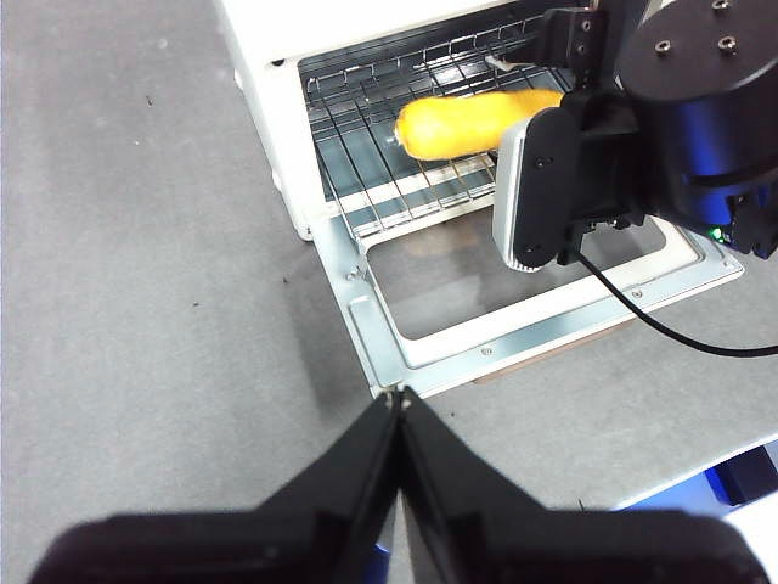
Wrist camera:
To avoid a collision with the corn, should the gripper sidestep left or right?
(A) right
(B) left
(B)
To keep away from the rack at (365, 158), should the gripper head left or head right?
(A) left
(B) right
(B)
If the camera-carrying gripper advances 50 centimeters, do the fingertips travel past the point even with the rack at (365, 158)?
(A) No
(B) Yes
(B)
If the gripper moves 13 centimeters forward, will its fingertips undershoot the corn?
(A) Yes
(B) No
(A)
